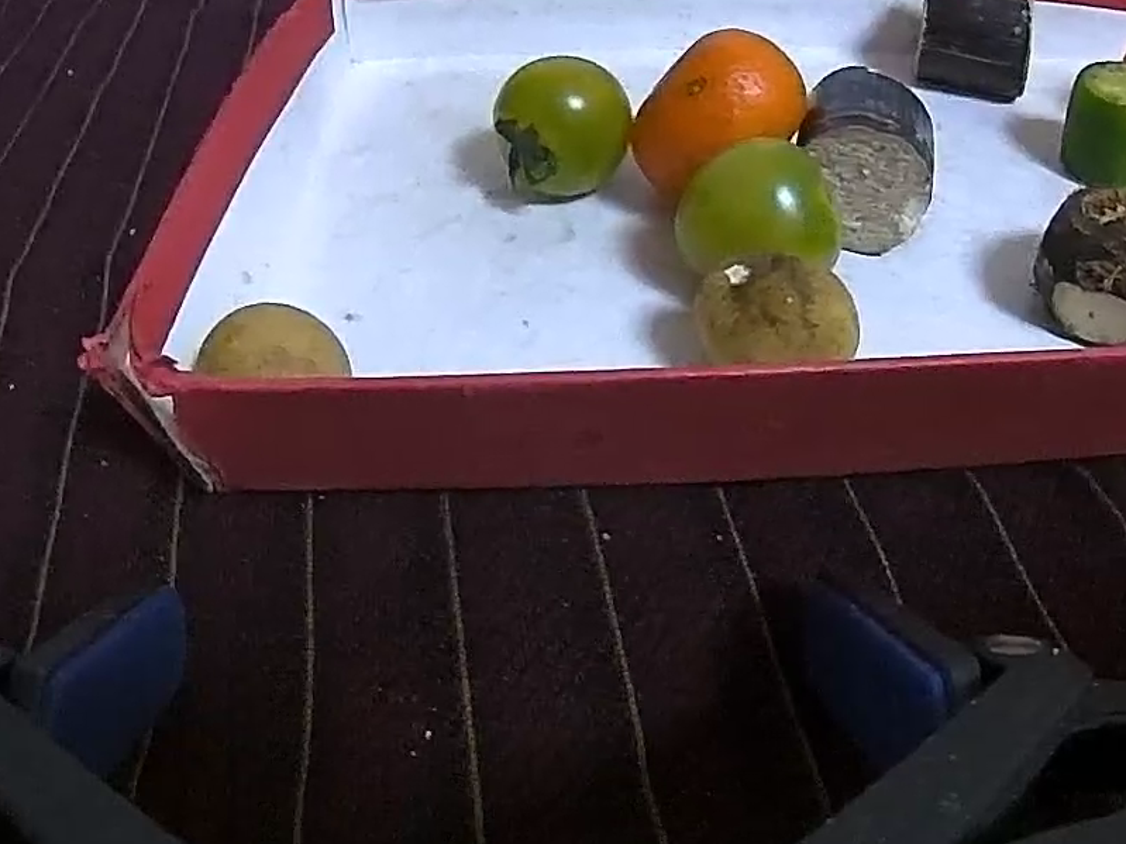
> 2 centimetres wide hole, the green fruit at (564, 113) pass or not
True or false?
False
> What is the depth value of the green fruit at (564, 113)? I need it in centimetres. Round it.
Roughly 24 centimetres
> Please give distance of the green fruit at (564, 113) from the orange at (729, 88). I need it in centimetres. Round it.
Roughly 4 centimetres
